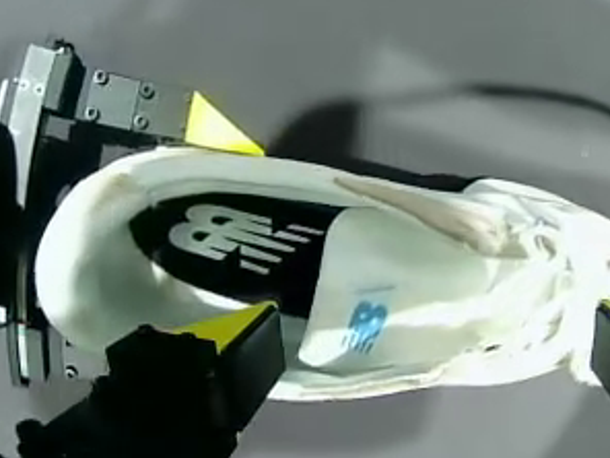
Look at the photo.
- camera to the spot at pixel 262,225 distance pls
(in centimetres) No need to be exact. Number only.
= 18
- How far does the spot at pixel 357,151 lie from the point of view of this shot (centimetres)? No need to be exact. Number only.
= 22
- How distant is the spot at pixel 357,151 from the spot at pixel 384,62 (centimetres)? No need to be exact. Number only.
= 5
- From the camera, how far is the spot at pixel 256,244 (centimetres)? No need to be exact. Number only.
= 18
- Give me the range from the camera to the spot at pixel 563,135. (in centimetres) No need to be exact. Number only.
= 23
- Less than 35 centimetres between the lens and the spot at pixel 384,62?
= Yes.
